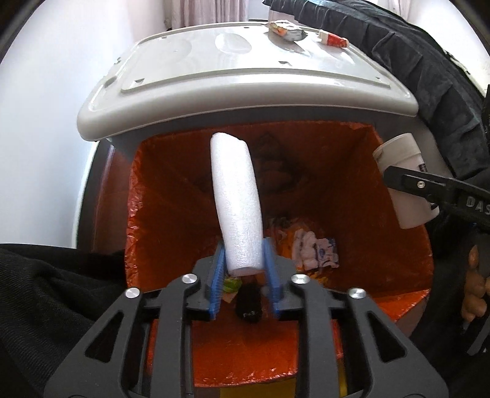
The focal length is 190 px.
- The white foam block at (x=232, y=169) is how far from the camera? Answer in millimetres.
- I'd estimate 134 mm.
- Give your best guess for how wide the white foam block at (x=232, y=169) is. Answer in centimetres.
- 3.0 cm or so.
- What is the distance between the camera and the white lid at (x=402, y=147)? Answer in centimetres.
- Close to 11.1 cm.
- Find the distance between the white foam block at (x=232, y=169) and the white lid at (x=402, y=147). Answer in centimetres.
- Roughly 14.2 cm.
